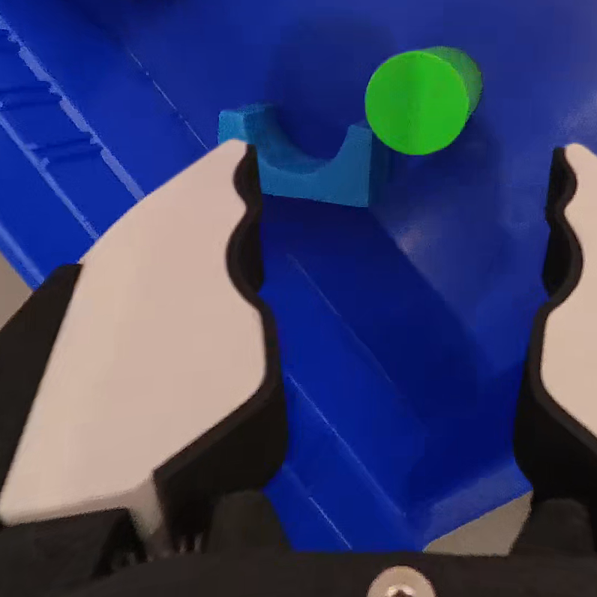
depth at the green cylinder at (416, 102): 16.7 centimetres.
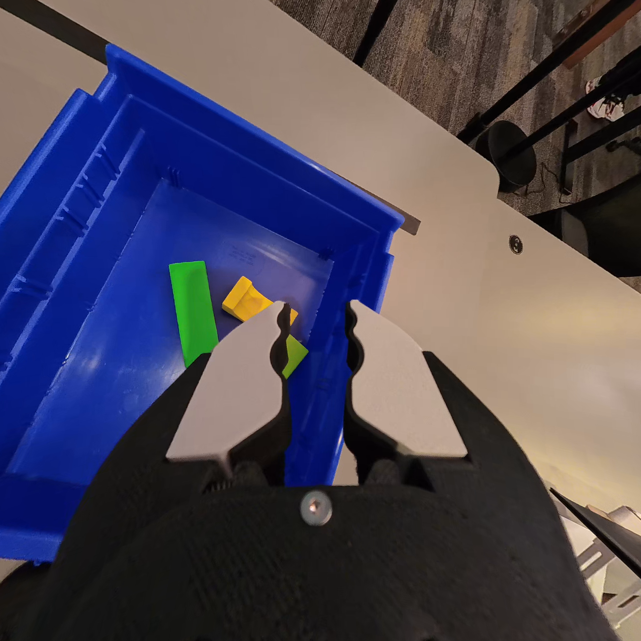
depth at the beige table at (485, 329): 41.9 centimetres.
